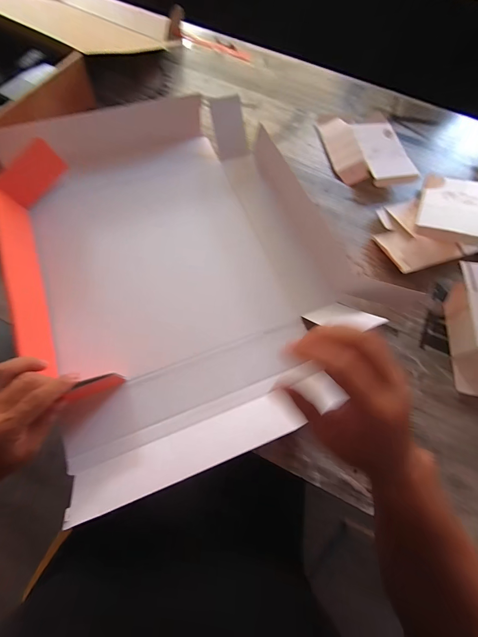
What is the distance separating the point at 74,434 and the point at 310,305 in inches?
14.82

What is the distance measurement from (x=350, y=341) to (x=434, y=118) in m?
0.690

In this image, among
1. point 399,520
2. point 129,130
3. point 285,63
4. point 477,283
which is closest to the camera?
point 399,520

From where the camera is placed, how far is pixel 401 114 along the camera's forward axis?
0.643 m

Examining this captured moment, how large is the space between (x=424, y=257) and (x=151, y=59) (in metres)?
0.676

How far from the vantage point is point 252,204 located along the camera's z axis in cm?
51.6

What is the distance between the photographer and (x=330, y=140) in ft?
1.886

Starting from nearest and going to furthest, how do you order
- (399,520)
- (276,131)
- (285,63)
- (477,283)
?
(399,520) < (477,283) < (276,131) < (285,63)

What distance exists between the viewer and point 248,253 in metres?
0.492

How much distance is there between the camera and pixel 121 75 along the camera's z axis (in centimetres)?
56.2

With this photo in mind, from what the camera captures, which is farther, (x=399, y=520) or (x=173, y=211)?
(x=173, y=211)

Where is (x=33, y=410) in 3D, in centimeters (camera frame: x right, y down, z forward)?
(-21.5, 9.6, 27.3)

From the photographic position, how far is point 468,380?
43.3 cm

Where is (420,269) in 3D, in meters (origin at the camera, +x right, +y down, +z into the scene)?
(0.279, -0.077, 0.481)

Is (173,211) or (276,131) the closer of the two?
(173,211)

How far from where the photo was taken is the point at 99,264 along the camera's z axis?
1.427 ft

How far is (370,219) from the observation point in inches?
20.76

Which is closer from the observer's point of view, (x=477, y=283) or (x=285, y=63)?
(x=477, y=283)

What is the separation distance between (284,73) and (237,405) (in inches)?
28.04

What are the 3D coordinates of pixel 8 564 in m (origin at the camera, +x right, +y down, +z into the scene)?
(-0.630, 0.669, 0.704)

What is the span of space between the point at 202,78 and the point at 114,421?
27.82 inches

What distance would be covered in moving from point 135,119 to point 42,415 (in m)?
0.512

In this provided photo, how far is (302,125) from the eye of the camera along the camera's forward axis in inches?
23.62
